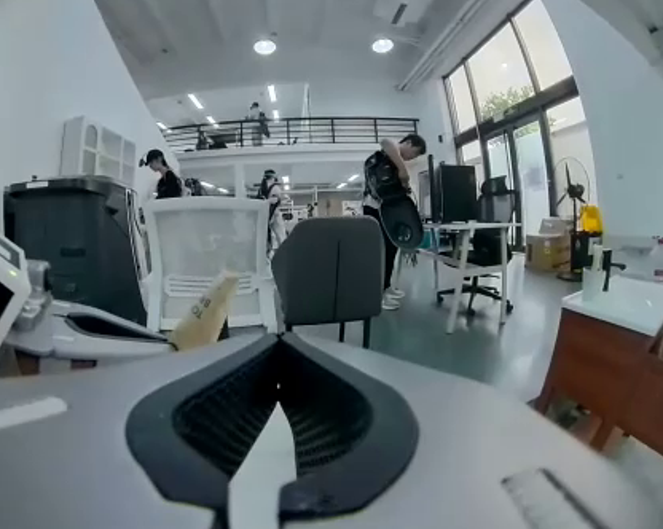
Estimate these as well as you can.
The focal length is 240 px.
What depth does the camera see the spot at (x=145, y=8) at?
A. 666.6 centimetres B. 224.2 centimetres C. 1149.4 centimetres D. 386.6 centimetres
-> B.
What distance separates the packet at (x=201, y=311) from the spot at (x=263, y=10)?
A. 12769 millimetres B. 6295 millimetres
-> B.
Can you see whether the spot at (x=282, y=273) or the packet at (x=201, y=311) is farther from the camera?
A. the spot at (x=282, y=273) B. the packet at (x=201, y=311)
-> A.
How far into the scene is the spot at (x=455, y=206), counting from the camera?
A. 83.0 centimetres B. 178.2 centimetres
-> B.
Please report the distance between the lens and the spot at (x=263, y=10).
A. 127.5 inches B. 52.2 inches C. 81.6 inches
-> A.
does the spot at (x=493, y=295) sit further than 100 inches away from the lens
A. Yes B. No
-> B.
